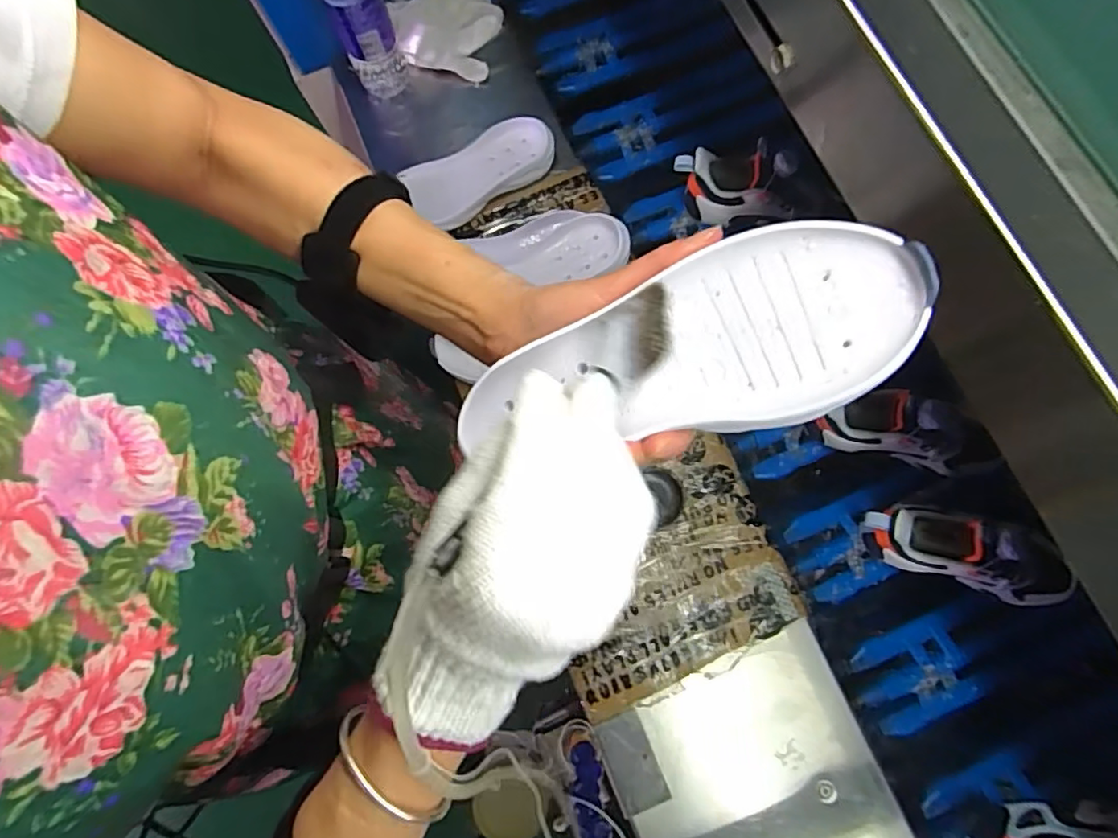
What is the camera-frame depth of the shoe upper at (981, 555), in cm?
58.0
